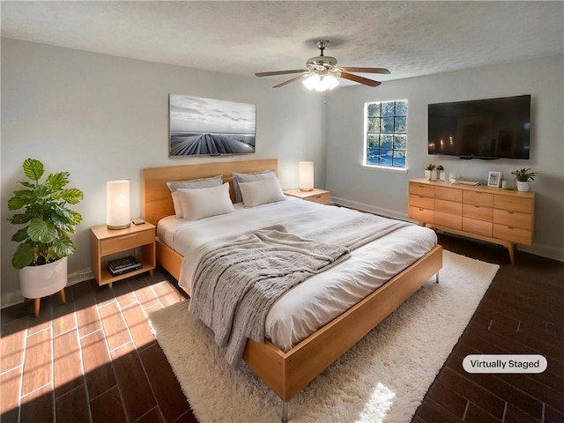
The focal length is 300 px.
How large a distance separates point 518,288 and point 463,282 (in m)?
0.52

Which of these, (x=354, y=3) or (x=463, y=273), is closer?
(x=354, y=3)

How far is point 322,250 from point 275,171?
112 inches

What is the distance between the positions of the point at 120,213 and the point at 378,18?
10.0 feet

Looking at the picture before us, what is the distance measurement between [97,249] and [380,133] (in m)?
4.81

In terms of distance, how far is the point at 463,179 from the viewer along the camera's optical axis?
442 cm

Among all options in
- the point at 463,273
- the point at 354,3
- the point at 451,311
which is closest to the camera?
the point at 354,3

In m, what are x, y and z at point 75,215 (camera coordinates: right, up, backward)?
(-1.95, -0.04, -2.87)

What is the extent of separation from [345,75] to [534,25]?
5.23ft

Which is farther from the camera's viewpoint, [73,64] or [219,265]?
[73,64]

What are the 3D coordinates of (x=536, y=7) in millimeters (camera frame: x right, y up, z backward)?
(1832, 1470, -2193)

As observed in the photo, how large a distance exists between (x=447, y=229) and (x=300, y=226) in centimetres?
241

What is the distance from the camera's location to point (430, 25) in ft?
8.36

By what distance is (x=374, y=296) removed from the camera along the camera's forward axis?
2238 mm

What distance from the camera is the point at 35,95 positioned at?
2877 millimetres

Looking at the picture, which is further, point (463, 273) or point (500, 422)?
point (463, 273)

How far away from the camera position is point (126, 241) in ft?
10.5

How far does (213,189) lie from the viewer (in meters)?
3.79

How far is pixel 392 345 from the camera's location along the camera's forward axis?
7.52 feet

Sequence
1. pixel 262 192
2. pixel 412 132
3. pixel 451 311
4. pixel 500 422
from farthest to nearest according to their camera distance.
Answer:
1. pixel 412 132
2. pixel 262 192
3. pixel 451 311
4. pixel 500 422

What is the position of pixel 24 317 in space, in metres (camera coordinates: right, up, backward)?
(-2.26, -0.93, -2.67)

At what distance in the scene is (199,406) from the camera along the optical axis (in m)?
1.79

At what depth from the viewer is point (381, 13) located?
2285 millimetres
